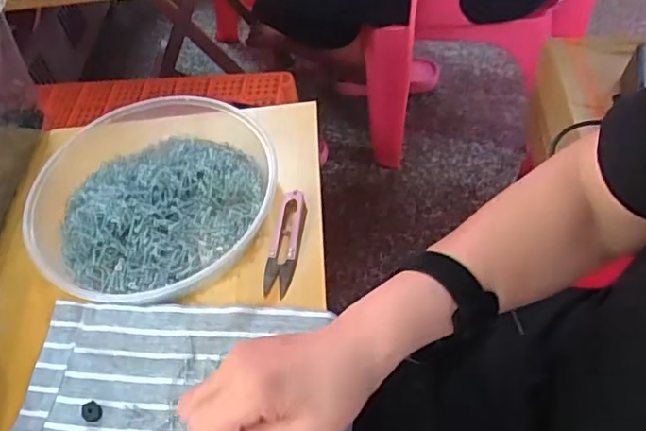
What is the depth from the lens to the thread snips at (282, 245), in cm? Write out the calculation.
Edge pixels: (295, 190), (267, 297)
Actual size across the line of sight ≈ 9.5 cm
Size in pixels = √((295 − 267)² + (297 − 190)²) = 111 px
Focal length ≈ 560 px
Depth = focal length × actual size ÷ size in pixels = 560 × 9.5 ÷ 111 = 47.9 cm
